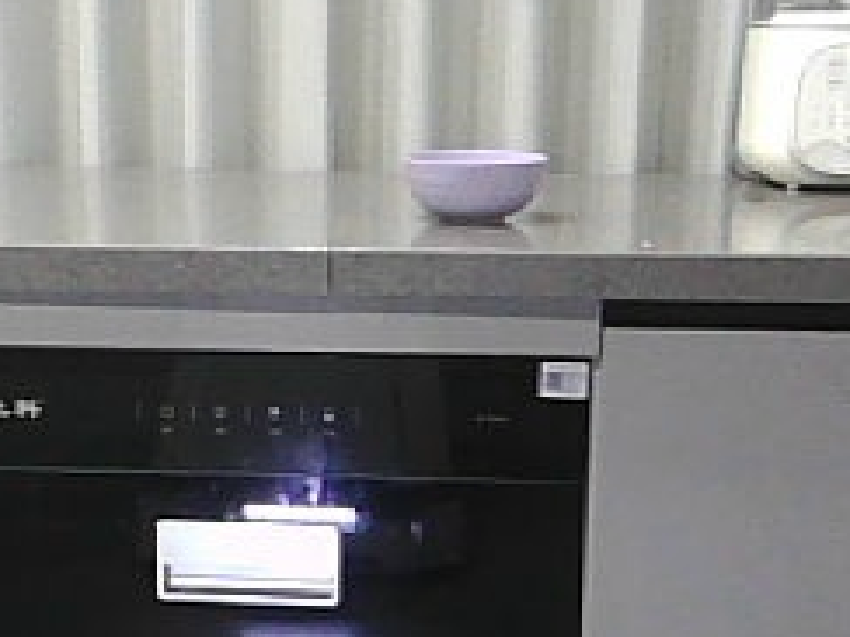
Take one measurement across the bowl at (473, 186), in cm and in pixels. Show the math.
Actual size ≈ 11.0 cm
Edges: (412, 186), (538, 186)
Apparent size = 538 - 412 = 126 px
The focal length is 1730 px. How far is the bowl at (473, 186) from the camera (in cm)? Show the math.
Depth = focal length * actual size / apparent size = 1730 * 11.0 / 126 = 151.0 cm
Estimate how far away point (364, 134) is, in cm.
202.1
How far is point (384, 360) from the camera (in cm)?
144.0
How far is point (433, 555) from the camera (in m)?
1.487
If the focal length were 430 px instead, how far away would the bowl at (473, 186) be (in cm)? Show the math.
Depth = focal length * actual size / apparent size = 430 * 11.0 / 126 = 37.5 cm
